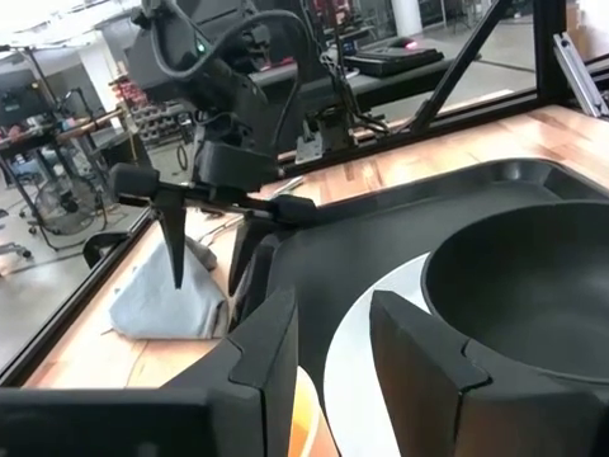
<question>Would the surface at x=84, y=108 be farther from the viewpoint than the surface at x=199, y=301?
(1) No
(2) Yes</question>
<answer>2</answer>
<question>Ranking the surface at x=84, y=137 and the surface at x=550, y=108 by distance from the camera, which comes out farther?
(1) the surface at x=550, y=108
(2) the surface at x=84, y=137</question>
<answer>2</answer>
<question>Range to the surface at x=581, y=72?
(1) 616 millimetres
(2) 1055 millimetres</question>
<answer>1</answer>
<question>Need the closer of the surface at x=386, y=249 and the surface at x=5, y=243 to the camera.
(1) the surface at x=386, y=249
(2) the surface at x=5, y=243</question>
<answer>1</answer>
<question>Length of the straight line joining the surface at x=386, y=249 and the surface at x=84, y=108?
(1) 13664 millimetres
(2) 25094 millimetres
(3) 7440 millimetres
(4) 4052 millimetres</question>
<answer>4</answer>
<question>Can you estimate how far the surface at x=84, y=137 is from the surface at x=581, y=72?
(1) 16631 millimetres
(2) 8038 millimetres
(3) 3885 millimetres</question>
<answer>3</answer>
